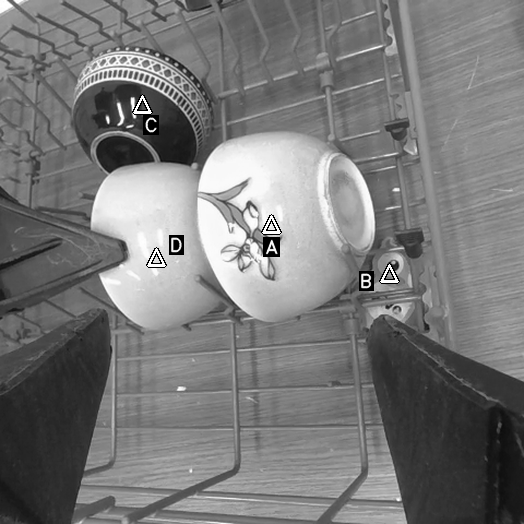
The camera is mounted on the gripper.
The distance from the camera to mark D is 275 mm.
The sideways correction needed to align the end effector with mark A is 15 mm to the right.
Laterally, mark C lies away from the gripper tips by 70 mm to the left.
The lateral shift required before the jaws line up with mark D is 49 mm to the left.
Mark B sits 204 mm from the gripper's fingertips.
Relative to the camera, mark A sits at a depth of 241 mm.
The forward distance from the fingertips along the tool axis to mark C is 220 mm.
